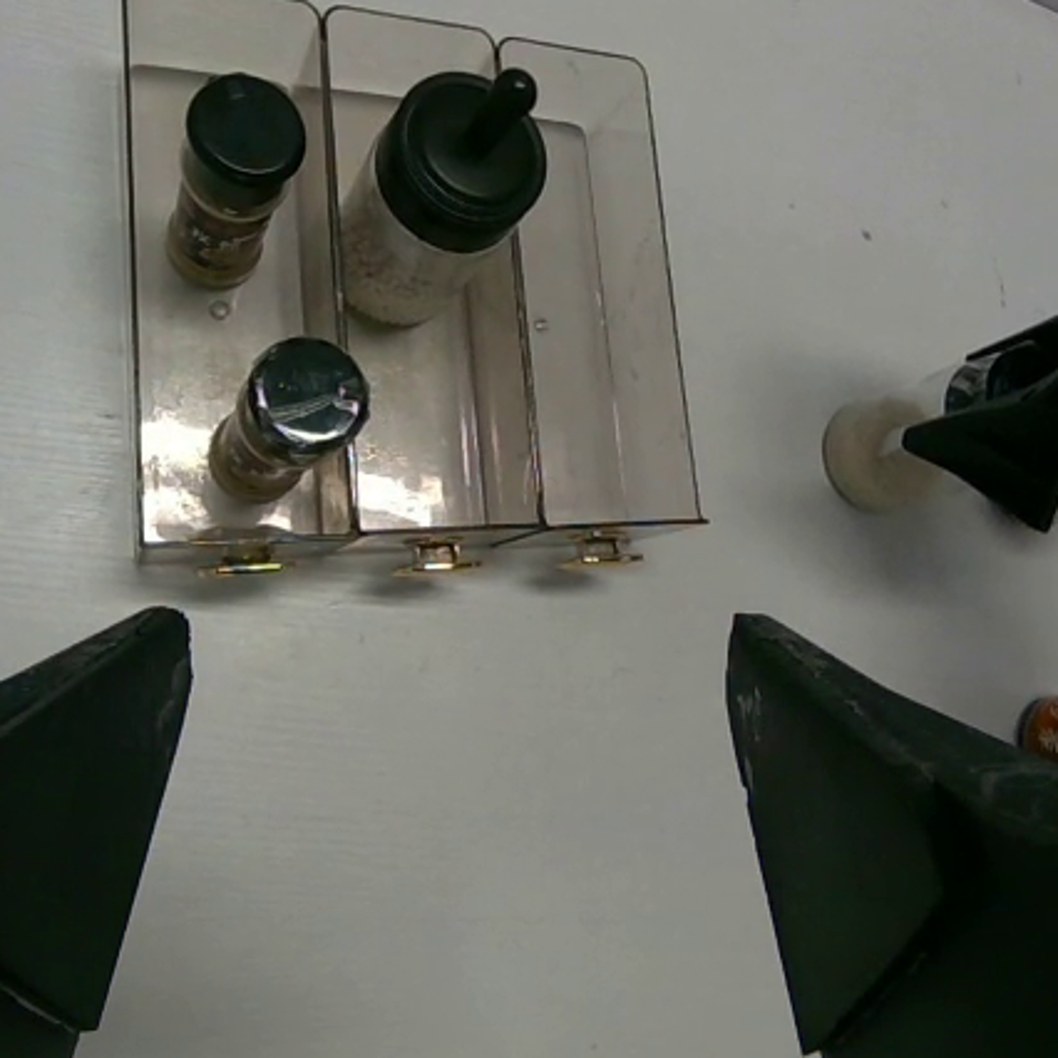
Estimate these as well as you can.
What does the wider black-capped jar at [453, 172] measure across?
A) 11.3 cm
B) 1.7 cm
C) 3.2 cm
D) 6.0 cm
D)
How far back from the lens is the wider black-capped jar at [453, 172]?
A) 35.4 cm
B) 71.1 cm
A)
